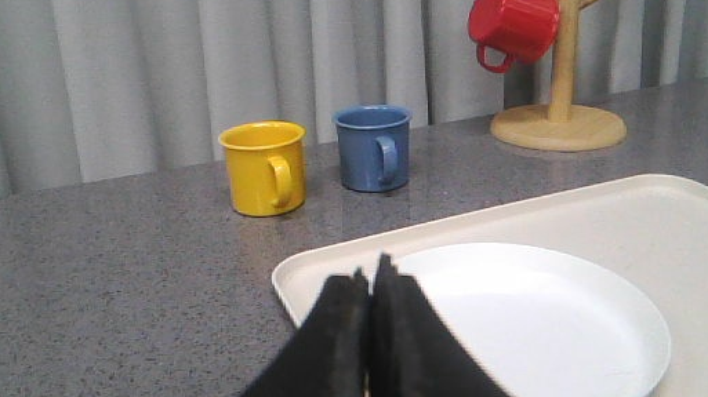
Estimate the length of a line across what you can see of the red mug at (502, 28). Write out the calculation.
Real size ≈ 9.4 cm
Opposite edges: (468, 19), (552, 41)
Size in the image = √((552 − 468)² + (41 − 19)²) = 87 px
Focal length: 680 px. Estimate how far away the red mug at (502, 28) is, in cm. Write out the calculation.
Distance from the camera = focal length × real size ÷ size in the image = 680 × 9.4 ÷ 87 = 73.5 cm
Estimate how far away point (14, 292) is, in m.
0.500
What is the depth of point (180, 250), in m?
0.554
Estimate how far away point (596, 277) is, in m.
0.439
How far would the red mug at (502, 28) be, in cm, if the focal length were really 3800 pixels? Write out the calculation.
Distance from the camera = focal length × real size ÷ size in the image = 3800 × 9.4 ÷ 87 = 410.6 cm
